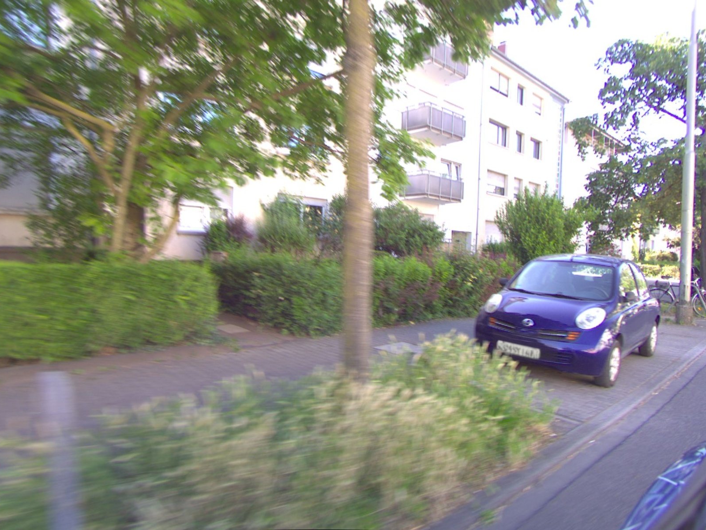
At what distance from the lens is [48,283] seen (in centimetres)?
429

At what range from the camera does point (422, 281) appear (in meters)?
8.97

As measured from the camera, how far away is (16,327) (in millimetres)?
4260

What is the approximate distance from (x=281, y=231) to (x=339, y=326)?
233 inches

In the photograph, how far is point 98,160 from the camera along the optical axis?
5926mm

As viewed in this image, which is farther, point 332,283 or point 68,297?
point 332,283

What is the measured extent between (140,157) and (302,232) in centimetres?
723

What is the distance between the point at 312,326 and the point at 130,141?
3.73 meters

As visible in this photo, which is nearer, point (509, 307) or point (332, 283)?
point (509, 307)

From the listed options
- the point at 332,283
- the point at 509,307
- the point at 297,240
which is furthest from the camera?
the point at 297,240

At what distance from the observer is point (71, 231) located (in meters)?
7.68

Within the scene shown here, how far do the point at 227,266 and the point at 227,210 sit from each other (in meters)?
3.77

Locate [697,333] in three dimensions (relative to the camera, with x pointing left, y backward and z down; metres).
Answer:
(-7.03, -9.54, 1.34)

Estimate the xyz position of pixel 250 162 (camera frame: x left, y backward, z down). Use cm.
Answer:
(125, -527, -120)

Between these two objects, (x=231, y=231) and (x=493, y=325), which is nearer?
(x=493, y=325)

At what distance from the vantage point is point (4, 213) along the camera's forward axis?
9342 mm

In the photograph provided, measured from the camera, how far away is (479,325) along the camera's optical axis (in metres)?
6.02

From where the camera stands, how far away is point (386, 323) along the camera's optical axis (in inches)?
330

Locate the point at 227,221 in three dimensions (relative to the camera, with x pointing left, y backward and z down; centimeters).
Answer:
(344, -1180, -114)

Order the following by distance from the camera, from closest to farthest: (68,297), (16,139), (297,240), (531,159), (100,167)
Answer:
(68,297) → (100,167) → (16,139) → (297,240) → (531,159)

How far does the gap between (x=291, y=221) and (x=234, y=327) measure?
6.24 m

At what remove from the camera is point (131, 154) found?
5.45 m

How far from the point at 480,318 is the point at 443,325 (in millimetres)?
2603
